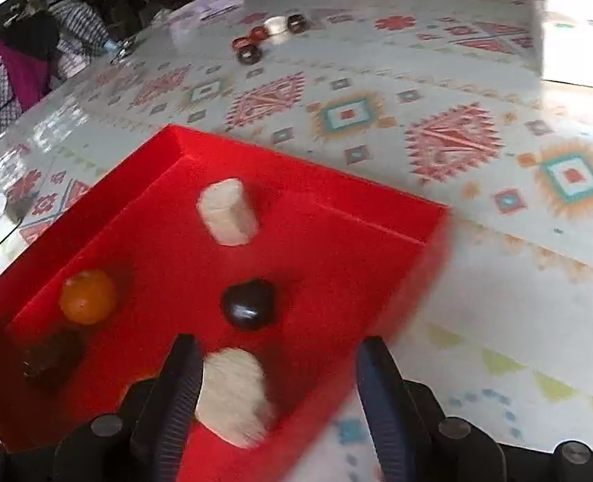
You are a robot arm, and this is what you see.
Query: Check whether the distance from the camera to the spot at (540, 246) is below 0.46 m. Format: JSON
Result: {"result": true}
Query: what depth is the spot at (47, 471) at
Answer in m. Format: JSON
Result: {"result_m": 0.064}
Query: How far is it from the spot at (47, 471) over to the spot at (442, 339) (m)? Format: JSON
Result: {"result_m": 0.168}
